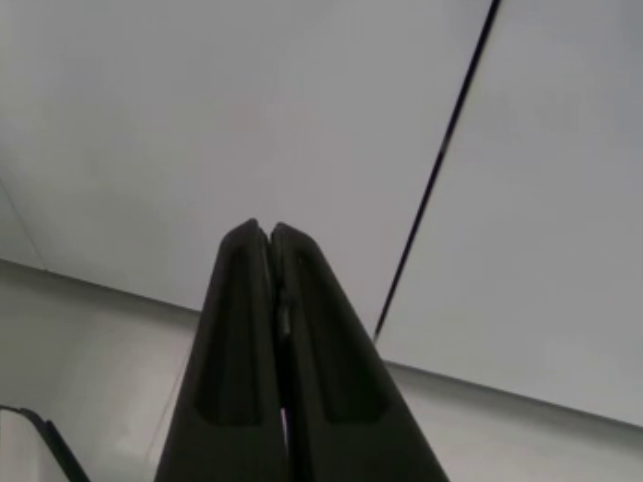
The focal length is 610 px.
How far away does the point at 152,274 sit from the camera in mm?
565

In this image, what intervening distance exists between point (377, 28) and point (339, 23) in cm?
2.0

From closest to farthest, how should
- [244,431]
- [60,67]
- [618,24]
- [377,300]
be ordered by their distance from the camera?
1. [244,431]
2. [618,24]
3. [60,67]
4. [377,300]

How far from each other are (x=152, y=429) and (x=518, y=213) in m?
0.447

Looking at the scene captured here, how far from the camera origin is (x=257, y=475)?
0.069 meters

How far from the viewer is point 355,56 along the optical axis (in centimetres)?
33.5

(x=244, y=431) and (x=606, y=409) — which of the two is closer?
(x=244, y=431)

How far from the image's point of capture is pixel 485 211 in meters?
0.405

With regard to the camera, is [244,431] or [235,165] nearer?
[244,431]

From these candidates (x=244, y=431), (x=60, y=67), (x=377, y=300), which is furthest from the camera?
(x=377, y=300)

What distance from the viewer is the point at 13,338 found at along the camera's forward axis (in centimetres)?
67.9

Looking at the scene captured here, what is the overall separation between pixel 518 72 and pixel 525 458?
46.6cm

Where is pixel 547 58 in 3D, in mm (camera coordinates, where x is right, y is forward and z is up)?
(108, 314, 88)

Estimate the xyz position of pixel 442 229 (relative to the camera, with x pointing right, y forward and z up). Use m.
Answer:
(0.079, 0.426, 0.007)

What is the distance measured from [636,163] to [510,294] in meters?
0.143

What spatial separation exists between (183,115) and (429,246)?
194 millimetres

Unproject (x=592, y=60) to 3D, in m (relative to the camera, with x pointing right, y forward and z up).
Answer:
(0.126, 0.311, 0.086)

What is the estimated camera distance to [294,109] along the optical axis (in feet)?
1.221

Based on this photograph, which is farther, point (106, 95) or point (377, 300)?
point (377, 300)

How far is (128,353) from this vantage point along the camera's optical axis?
2.232ft

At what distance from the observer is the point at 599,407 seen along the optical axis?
1.861ft

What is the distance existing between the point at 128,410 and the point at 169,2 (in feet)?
1.534

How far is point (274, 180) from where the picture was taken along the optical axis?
42.5 cm
